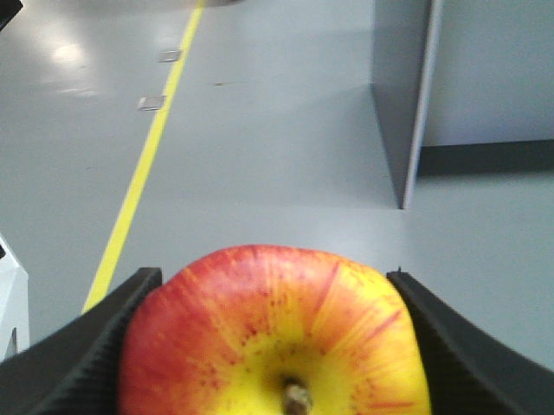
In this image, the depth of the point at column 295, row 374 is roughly 94 mm.
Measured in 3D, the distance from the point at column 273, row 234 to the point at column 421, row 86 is 668 mm.
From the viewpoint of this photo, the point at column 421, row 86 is 1135 mm away.
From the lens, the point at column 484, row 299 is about 1216 mm away.
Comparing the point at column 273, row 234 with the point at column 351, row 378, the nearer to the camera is the point at column 351, row 378.
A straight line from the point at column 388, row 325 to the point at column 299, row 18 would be 2713 mm long.
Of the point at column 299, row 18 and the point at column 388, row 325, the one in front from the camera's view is the point at column 388, row 325.
